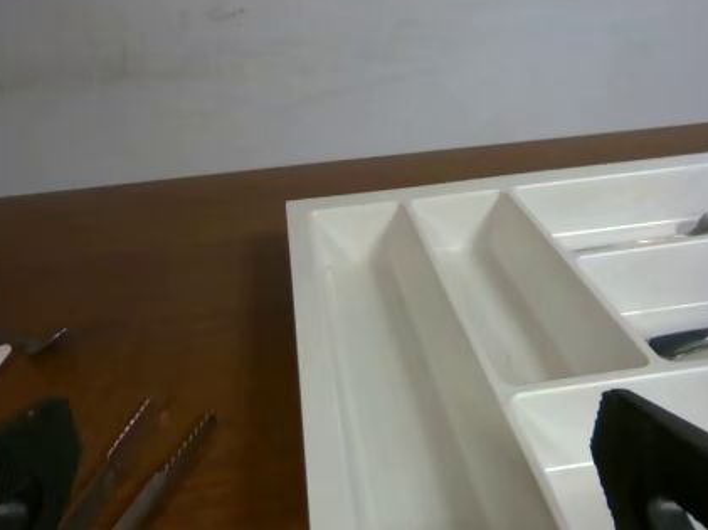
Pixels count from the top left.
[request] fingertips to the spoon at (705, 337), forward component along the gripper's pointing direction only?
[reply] 20.5 centimeters
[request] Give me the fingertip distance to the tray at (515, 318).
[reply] 30.3 centimeters
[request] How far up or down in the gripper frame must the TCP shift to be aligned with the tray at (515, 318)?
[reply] 14.6 centimeters down
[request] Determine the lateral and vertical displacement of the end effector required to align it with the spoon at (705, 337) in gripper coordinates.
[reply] 23.0 centimeters to the right and 13.8 centimeters down
